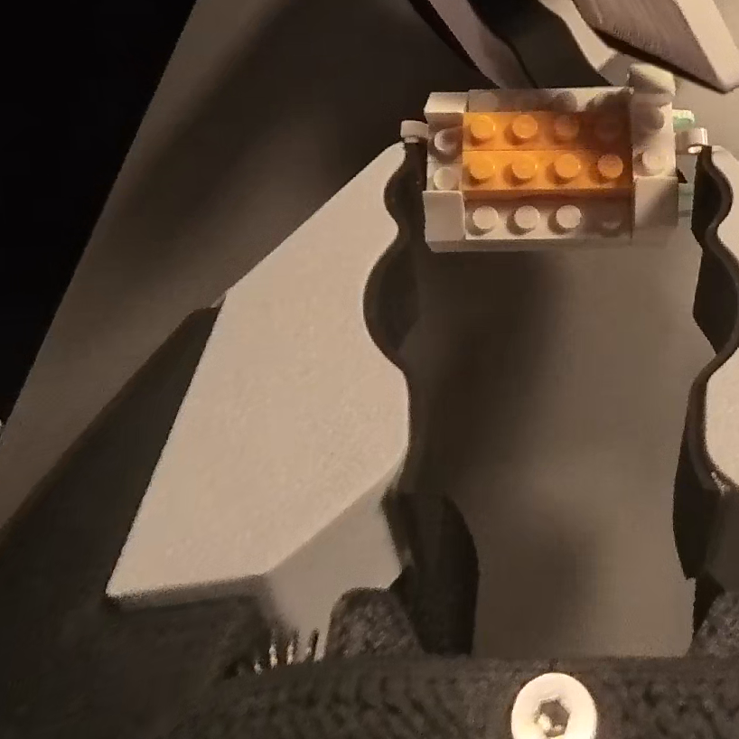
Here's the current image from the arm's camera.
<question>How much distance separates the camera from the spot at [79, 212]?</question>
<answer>11.1 inches</answer>
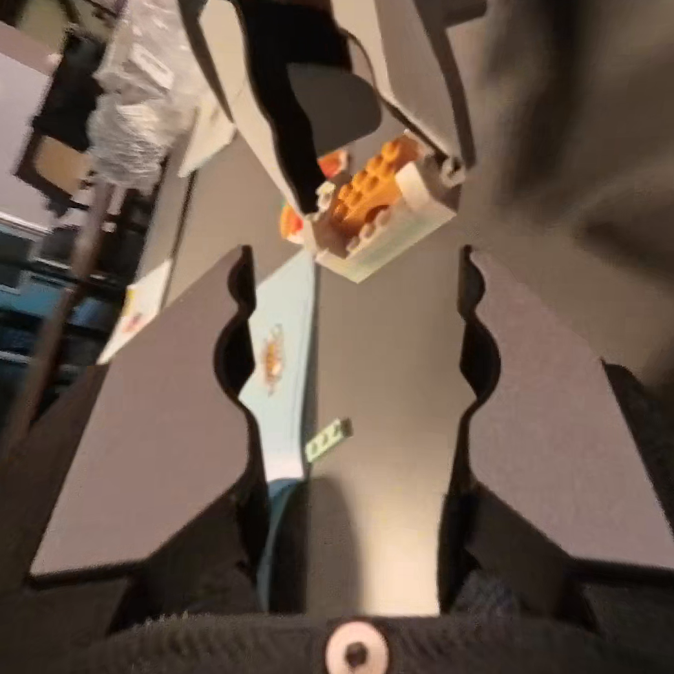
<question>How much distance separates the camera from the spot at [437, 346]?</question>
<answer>7.1 inches</answer>
